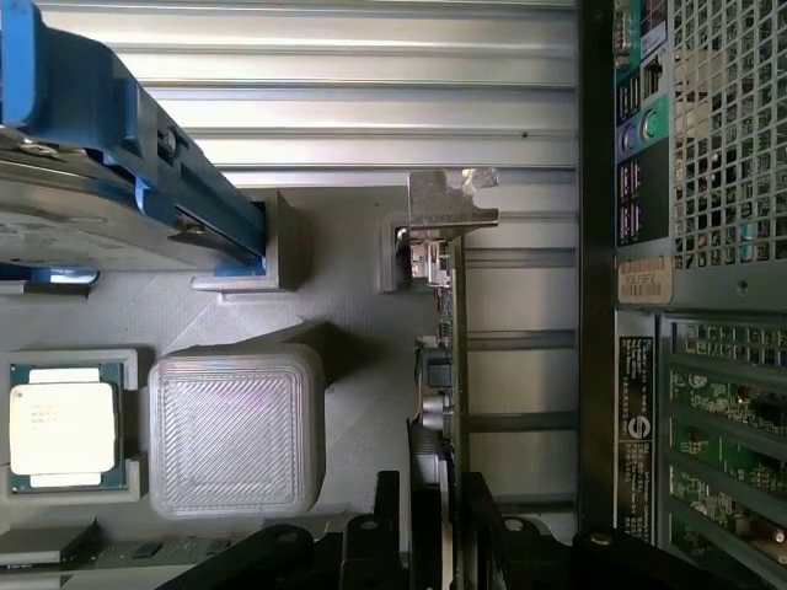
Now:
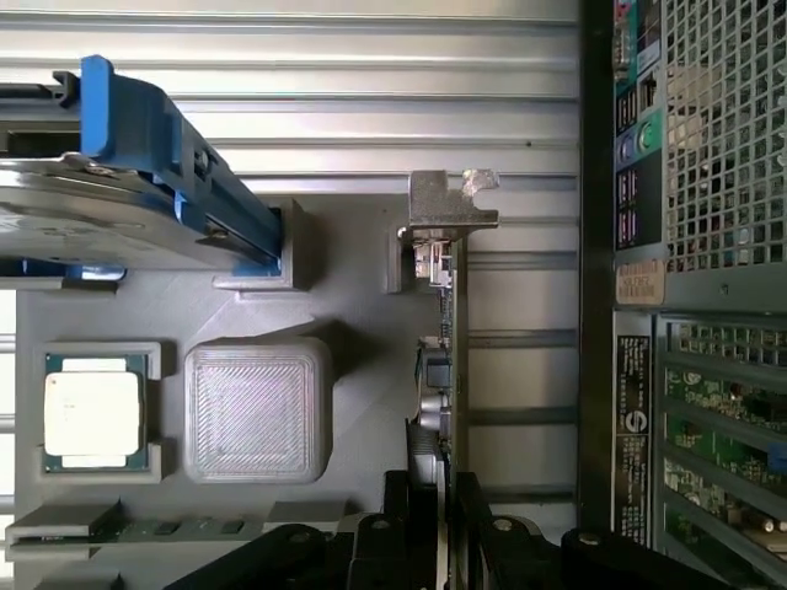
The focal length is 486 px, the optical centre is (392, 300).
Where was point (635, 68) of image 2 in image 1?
[638, 52]
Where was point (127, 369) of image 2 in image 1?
[100, 379]
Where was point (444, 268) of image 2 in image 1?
[442, 268]
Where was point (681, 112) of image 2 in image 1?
[690, 98]
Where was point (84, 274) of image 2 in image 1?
[52, 278]
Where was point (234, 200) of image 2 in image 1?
[210, 191]
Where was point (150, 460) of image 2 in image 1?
[128, 477]
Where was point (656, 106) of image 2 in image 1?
[661, 92]
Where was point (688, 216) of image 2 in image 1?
[698, 209]
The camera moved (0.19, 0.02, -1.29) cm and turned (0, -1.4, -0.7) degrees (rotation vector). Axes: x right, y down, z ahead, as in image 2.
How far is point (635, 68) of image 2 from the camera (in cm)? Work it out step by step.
Match in image 1: (638, 52)
Lens distortion: small
With the camera's turn undone = (638, 52) rotated by (0, 1.4, 0.7) degrees = (656, 52)
Shift in x = 656 - 635 = 21 px
Pixels from centre = 656 - 392 = 264 px
Depth = (focal length * move right - pixels from centre * move ahead) / shift = (486 * 0.19 - 264 * (-1.29)) / 21 = (92.34 - (-340.56)) / 21 = 432.9 / 21 = 20.6 cm
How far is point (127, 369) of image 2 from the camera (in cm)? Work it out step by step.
Match in image 1: (100, 379)
Lens distortion: small
With the camera's turn undone = (100, 379) rotated by (0, 1.4, 0.7) degrees = (115, 374)
Shift in x = 115 - 127 = -12 px
Pixels from centre = 115 - 392 = -277 px
Depth = (focal length * move right - pixels from centre * move ahead) / shift = (486 * 0.19 - (-277) * (-1.29)) / (-12) = (92.34 - 357.33) / (-12) = -264.99 / (-12) = 22.1 cm
